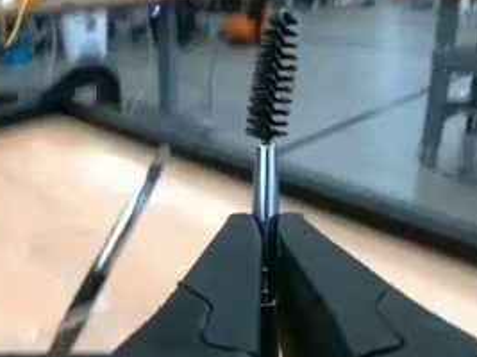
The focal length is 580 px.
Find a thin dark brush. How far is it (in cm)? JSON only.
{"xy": [272, 81], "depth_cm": 11.8}
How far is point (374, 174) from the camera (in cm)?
255.8
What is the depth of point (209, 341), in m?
0.061
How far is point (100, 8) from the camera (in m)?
2.408
